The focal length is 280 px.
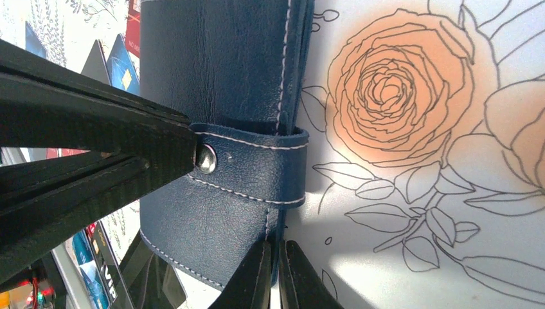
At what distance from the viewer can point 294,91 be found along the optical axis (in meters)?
0.08

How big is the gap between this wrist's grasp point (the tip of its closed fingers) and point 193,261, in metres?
0.04

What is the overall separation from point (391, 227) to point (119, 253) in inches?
7.83

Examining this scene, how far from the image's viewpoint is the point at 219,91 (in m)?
0.09

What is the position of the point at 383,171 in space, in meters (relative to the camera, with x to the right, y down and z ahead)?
(0.029, 0.004, 0.074)

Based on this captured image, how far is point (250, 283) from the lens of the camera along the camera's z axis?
0.06 m

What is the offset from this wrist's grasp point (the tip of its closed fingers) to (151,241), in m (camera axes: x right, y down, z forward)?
(-0.056, 0.003, 0.027)

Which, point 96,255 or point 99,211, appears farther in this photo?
point 96,255

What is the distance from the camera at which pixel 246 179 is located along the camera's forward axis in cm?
8.2

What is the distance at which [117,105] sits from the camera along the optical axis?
71 mm

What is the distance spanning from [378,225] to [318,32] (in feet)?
0.19

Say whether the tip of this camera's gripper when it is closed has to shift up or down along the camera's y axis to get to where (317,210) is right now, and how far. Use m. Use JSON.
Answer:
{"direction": "up", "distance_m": 0.017}

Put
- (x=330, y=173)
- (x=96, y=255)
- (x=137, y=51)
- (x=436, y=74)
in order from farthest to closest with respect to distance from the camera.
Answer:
(x=96, y=255)
(x=137, y=51)
(x=330, y=173)
(x=436, y=74)

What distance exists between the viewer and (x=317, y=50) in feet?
0.27

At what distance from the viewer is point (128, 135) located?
0.227ft

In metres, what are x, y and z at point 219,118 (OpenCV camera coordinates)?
(-0.017, -0.012, 0.089)

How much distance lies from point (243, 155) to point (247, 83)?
2.1cm

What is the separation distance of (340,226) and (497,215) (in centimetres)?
3.8

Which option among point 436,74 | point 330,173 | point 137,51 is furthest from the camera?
point 137,51

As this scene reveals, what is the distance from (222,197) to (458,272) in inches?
2.76

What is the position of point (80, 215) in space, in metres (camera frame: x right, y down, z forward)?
(-0.052, 0.016, 0.073)

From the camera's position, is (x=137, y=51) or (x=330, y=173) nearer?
(x=330, y=173)

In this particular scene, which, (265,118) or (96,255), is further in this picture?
(96,255)

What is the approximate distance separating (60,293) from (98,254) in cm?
14.7

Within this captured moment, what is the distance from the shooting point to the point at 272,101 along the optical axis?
0.259 ft

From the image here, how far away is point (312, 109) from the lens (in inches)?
3.36

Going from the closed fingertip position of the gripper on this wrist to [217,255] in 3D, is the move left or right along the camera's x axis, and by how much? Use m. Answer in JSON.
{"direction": "left", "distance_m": 0.023}
